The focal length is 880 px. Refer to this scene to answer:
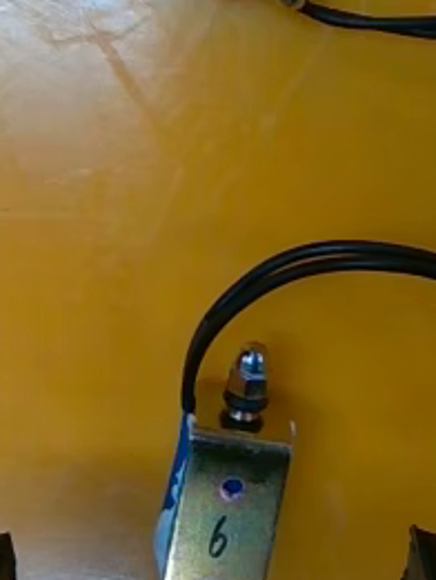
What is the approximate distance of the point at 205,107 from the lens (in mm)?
119

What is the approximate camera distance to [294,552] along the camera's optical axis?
13.7 cm

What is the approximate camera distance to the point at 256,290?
123mm

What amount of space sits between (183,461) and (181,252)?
0.028 m

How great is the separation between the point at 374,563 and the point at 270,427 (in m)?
0.033

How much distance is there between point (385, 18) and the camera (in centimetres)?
11.3

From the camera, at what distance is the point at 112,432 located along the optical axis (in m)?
0.133

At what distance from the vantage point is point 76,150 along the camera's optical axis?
0.400 ft

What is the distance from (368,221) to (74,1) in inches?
2.01

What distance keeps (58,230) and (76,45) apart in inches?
1.04

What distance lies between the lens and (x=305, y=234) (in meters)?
0.124

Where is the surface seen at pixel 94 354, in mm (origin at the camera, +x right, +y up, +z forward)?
(-18, -9, 130)

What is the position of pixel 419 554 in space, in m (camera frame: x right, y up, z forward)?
(0.022, -0.028, 0.101)

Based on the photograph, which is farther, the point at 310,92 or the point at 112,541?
the point at 112,541

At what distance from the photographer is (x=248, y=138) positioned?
120 mm

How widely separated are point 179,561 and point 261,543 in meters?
0.011

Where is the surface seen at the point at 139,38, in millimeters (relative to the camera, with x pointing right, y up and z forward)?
(-11, 35, 117)

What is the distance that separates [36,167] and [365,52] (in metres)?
0.049

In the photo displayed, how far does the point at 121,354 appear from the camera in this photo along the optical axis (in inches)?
5.12
